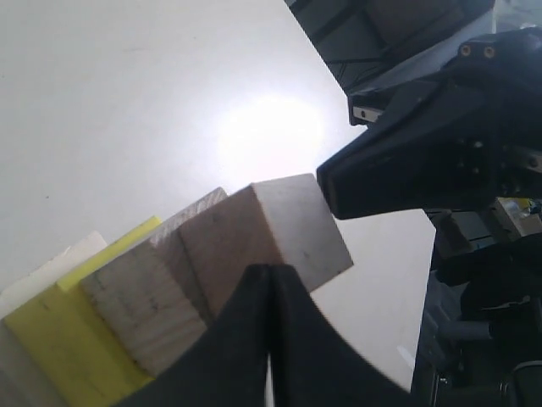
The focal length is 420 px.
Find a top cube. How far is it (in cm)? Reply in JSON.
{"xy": [284, 233], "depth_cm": 13.0}
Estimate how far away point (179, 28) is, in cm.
53.5
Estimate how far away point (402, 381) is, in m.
0.567
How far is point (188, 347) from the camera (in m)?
0.154
